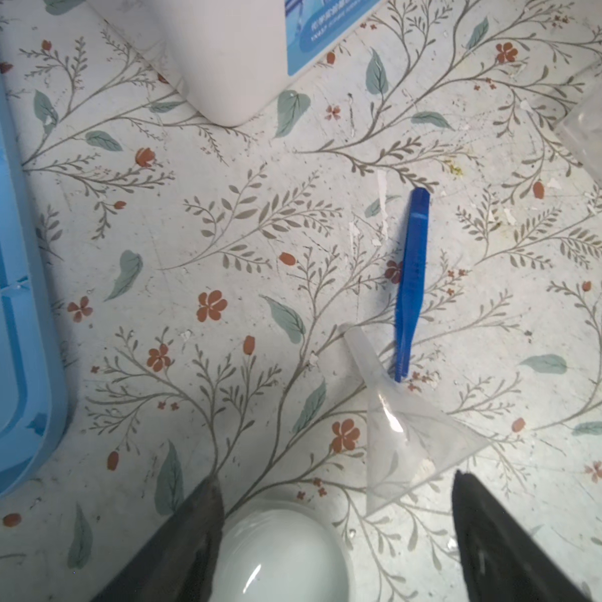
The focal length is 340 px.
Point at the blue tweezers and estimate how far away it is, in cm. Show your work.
Pixel: (415, 243)
Edges: (399, 382), (423, 189)
Size in the image = √((423 − 399)² + (382 − 189)²) = 194 px
Physical size ≈ 10.5 cm
Distance from the camera = focal length × physical size / size in the image = 340 × 10.5 / 194 = 18.4 cm
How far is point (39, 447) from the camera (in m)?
0.149
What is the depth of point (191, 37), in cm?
14.3
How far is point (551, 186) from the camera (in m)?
0.209
